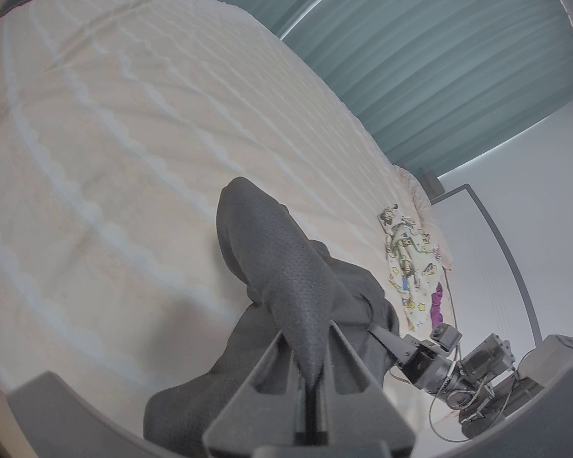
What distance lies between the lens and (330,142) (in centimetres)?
49.1

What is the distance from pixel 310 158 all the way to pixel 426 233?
1.377 feet

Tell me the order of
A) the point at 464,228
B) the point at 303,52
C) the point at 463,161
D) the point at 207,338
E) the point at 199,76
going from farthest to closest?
the point at 463,161 > the point at 303,52 > the point at 464,228 > the point at 199,76 > the point at 207,338

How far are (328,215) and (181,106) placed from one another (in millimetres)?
279

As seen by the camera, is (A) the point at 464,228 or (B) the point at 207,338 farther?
(A) the point at 464,228

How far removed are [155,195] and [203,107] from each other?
0.160 metres

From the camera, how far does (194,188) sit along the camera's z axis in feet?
0.594

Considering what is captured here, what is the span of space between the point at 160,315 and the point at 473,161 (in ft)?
6.946

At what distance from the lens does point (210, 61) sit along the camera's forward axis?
283 millimetres

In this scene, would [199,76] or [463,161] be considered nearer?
[199,76]

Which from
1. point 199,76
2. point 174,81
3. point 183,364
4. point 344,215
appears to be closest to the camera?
point 183,364

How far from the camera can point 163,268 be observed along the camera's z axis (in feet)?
0.450

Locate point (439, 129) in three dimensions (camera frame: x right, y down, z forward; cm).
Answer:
(123.5, -82.1, 111.6)

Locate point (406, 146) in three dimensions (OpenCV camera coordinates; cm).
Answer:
(101.2, -71.6, 132.8)

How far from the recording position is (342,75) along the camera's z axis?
1.097 meters

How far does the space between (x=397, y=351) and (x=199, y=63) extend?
54.8 centimetres

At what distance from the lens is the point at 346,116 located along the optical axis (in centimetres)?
84.0

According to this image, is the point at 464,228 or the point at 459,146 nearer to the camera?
the point at 464,228

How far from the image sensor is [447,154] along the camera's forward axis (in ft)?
4.037

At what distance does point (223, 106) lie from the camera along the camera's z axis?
0.256 meters

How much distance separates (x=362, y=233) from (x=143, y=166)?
384 millimetres

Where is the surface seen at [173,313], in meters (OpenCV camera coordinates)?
(-0.088, 0.064, 0.129)

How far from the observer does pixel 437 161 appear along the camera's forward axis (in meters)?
1.311
